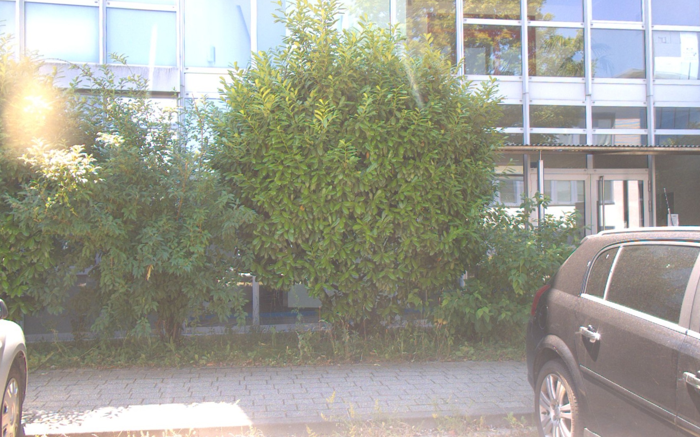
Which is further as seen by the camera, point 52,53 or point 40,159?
point 52,53

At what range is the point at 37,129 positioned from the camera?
20.8 ft

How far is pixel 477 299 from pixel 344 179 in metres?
1.95

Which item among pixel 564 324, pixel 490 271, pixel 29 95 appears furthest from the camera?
pixel 490 271

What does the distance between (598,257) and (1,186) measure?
524cm

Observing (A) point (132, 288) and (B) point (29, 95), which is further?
(B) point (29, 95)

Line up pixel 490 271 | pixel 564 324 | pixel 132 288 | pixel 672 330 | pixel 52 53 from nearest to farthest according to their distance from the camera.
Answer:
pixel 672 330 → pixel 564 324 → pixel 132 288 → pixel 490 271 → pixel 52 53

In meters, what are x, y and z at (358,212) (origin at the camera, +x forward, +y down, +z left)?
(6.74, -0.06, -0.08)

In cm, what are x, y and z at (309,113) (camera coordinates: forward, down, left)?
(671, -105, 43)

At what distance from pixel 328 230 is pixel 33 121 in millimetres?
3102

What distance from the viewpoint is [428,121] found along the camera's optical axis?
6.65 metres

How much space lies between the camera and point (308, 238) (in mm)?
6798

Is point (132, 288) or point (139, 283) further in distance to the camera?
point (139, 283)

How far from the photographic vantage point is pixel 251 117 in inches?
270

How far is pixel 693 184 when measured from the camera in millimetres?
12322

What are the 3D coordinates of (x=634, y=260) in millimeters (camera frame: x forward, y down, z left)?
(3634, 233, -1630)

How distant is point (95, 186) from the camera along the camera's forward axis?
572 centimetres

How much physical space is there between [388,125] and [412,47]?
999mm

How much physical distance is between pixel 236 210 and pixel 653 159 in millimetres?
10331

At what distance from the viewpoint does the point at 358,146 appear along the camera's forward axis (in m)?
6.63

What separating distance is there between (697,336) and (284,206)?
14.4 ft

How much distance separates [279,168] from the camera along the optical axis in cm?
658

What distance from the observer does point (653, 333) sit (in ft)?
10.6
